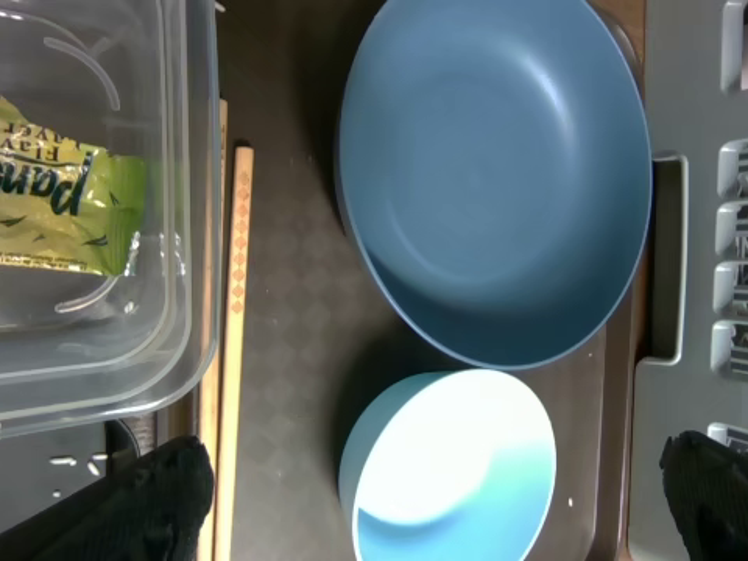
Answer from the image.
Should the jaws be shifted right to match up with the yellow-green wrapper? Write 1 for yes and 0 for no.
Answer: 0
